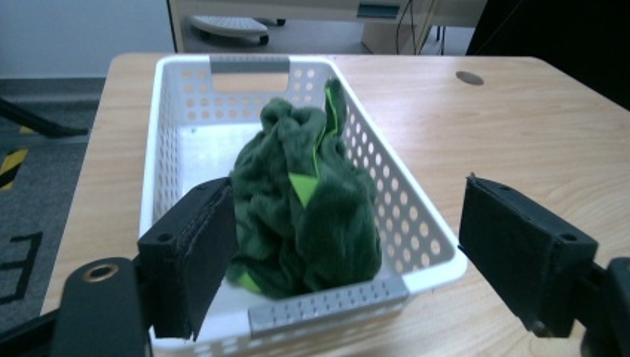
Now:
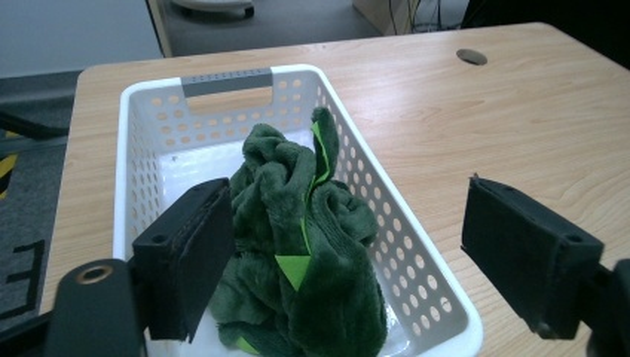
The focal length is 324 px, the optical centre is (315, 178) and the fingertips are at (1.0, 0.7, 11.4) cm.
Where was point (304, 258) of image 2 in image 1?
[313, 179]
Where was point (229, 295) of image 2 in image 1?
[239, 231]
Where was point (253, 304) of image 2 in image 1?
[260, 237]
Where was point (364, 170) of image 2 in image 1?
[367, 141]
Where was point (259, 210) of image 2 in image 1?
[275, 150]
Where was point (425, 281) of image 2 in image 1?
[418, 232]
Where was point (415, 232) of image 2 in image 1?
[410, 187]
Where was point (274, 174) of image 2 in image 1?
[290, 121]
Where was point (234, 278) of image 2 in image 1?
[245, 216]
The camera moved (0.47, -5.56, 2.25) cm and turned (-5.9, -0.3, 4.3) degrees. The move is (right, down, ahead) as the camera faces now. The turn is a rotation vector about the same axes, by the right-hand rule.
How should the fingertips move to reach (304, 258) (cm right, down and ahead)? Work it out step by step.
Same point in image 1: (313, 179)
Lens distortion: small
Corrected for the turn = (313, 179) rotated by (5.9, 0.3, -4.3) degrees = (314, 146)
Disparity in y = 146 - 258 = -112 px
Pixels from centre = 146 - 178 = -32 px
Depth = (focal length * move down - pixels from centre * move ahead) / disparity = (324 * (-5.56) - (-32) * 2.25) / (-112) = (-1801.44 - (-72)) / (-112) = -1729.44 / (-112) = 15.4 cm
Right of the camera = (x - centre x) * depth / focal length = (304 - 315) * 15.4 / 324 = -0.5 cm
Down from the camera = (y - centre y) * depth / focal length = (258 - 178) * 15.4 / 324 = 3.8 cm
From the fingertips = (right, down, depth) - fingertips = (-0.5, 3.8, 15.4) - (1.0, 0.7, 11.4) = (-1.5, 3.1, 4.0) cm
Would the fingertips close on that exact spot? no
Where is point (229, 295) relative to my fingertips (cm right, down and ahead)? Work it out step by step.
Same point in image 1: (239, 231)
Lens distortion: small
Corrected for the turn = (239, 231) rotated by (5.9, 0.3, -4.3) degrees = (245, 203)
Disparity in y = 203 - 295 = -92 px
Pixels from centre = 203 - 178 = 25 px
Depth = (focal length * move down - pixels from centre * move ahead) / disparity = (324 * (-5.56) - 25 * 2.25) / (-92) = (-1801.44 - 56.25) / (-92) = -1857.69 / (-92) = 20.2 cm
Right of the camera = (x - centre x) * depth / focal length = (229 - 315) * 20.2 / 324 = -5.4 cm
Down from the camera = (y - centre y) * depth / focal length = (295 - 178) * 20.2 / 324 = 7.3 cm
From the fingertips = (right, down, depth) - fingertips = (-5.4, 7.3, 20.2) - (1.0, 0.7, 11.4) = (-6.4, 6.6, 8.8) cm
Would the fingertips close on that exact spot? no
